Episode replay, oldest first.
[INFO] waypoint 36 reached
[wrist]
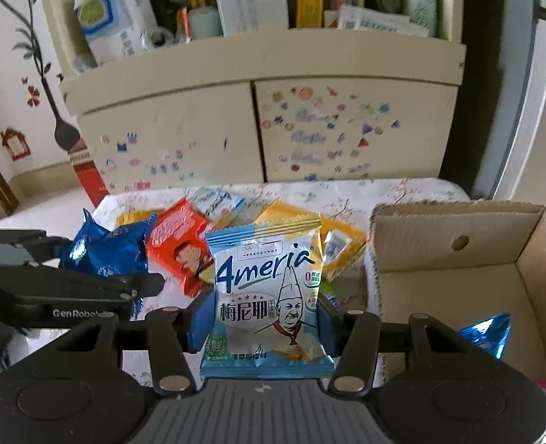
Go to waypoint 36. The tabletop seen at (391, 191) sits 374 mm from the camera.
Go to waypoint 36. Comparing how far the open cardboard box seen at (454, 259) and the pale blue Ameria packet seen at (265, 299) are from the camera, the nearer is the pale blue Ameria packet.
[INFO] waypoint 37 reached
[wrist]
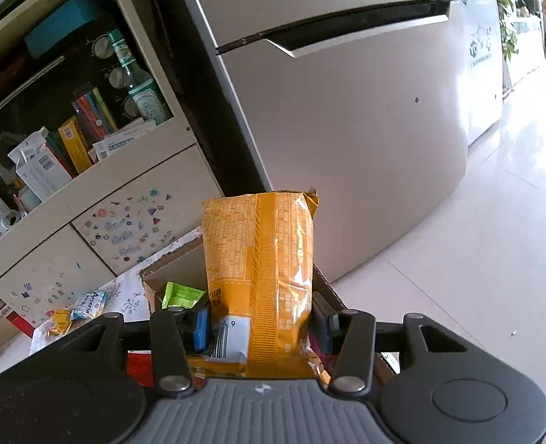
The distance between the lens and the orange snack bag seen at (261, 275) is 122 mm.
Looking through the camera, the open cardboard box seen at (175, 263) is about 359 mm away.
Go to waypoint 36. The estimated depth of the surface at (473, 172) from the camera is 403 mm.
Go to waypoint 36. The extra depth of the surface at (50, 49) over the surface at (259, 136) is 262 mm.
